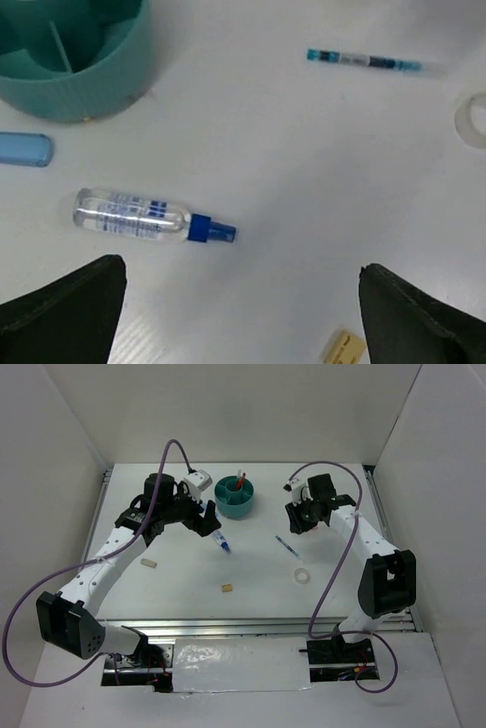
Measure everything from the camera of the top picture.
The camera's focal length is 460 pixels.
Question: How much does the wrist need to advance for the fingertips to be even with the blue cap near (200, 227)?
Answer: around 14.8 cm

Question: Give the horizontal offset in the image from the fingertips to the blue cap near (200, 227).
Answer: 4.2 cm to the left

